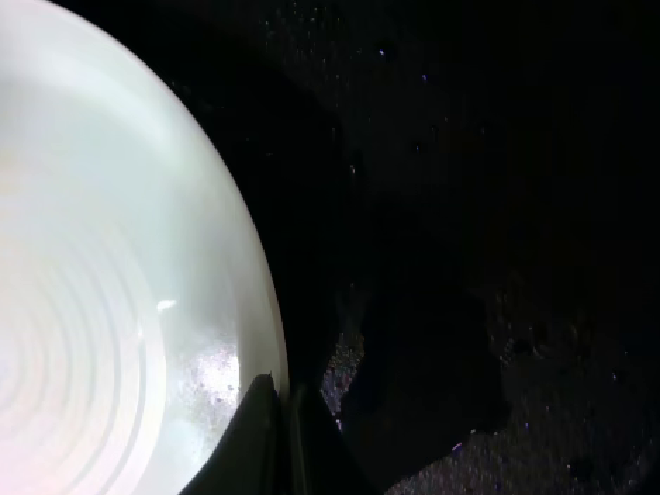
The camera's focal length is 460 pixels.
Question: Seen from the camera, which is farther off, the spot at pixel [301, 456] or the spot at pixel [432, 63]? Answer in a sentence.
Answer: Of the spot at pixel [301, 456] and the spot at pixel [432, 63], the one farther from the camera is the spot at pixel [432, 63].

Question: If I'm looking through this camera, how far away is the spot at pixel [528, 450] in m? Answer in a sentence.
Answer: From the viewpoint of this photo, the spot at pixel [528, 450] is 0.148 m away.

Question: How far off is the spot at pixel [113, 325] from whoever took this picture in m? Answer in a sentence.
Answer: Along the camera's viewing axis, the spot at pixel [113, 325] is 0.121 m out.

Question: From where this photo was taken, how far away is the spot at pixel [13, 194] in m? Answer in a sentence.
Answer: Seen from the camera, the spot at pixel [13, 194] lies at a depth of 0.120 m.

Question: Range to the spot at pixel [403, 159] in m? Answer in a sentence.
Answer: Seen from the camera, the spot at pixel [403, 159] lies at a depth of 0.142 m.

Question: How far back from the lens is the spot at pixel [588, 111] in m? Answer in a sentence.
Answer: The spot at pixel [588, 111] appears at a camera distance of 0.145 m.

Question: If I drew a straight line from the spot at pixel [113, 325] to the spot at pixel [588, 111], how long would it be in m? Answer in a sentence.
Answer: In the real scene, the spot at pixel [113, 325] and the spot at pixel [588, 111] are separated by 0.152 m, point to point.

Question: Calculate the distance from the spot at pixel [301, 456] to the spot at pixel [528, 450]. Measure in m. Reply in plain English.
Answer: Straight-line distance, the spot at pixel [301, 456] to the spot at pixel [528, 450]: 0.112 m.

